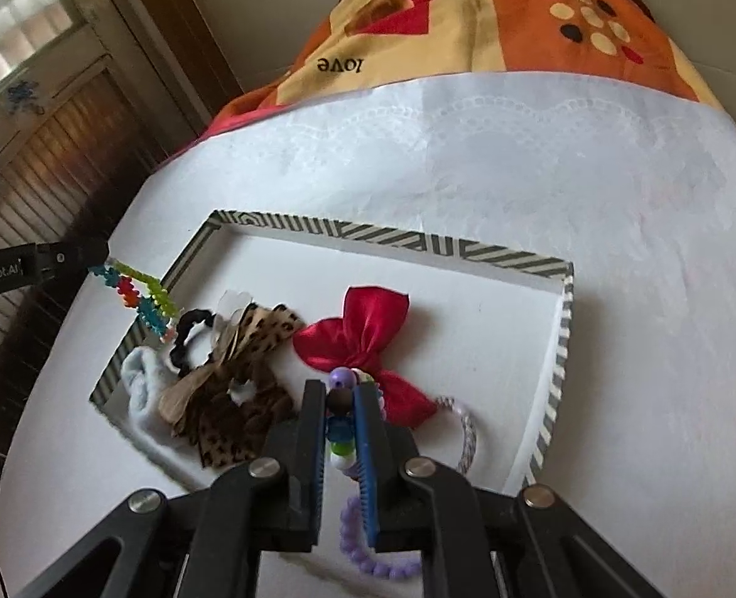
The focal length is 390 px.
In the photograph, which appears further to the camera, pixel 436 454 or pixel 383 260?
pixel 383 260

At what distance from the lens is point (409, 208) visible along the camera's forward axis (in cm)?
32.1

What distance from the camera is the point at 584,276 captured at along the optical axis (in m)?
0.258

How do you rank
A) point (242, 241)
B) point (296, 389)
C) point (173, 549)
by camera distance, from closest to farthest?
point (173, 549)
point (296, 389)
point (242, 241)

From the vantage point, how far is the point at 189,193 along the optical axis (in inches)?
16.63

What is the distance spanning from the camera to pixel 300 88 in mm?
393

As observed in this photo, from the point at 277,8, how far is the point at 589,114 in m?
0.592

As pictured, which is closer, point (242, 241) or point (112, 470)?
point (112, 470)

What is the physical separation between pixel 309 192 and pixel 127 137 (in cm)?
45.8

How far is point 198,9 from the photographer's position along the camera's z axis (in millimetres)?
563

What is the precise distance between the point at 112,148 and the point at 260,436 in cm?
59.0

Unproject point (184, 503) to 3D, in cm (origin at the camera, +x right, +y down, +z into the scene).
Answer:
(-3.9, 4.5, 6.8)

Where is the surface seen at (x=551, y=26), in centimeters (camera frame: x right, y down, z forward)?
(21.2, -29.7, 31.2)

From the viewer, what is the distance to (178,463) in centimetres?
25.0

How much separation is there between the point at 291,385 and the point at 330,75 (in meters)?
0.343

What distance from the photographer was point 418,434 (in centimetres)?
22.8

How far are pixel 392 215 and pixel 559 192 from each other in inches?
5.79

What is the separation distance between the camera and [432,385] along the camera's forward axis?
0.245 meters

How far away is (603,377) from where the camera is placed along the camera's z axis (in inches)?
8.48

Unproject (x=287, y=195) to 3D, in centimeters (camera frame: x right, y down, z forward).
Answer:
(-7.8, -10.2, 36.3)

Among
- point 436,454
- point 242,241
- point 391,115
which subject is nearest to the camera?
point 436,454

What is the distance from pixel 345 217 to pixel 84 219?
474 millimetres

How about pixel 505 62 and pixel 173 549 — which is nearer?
pixel 173 549
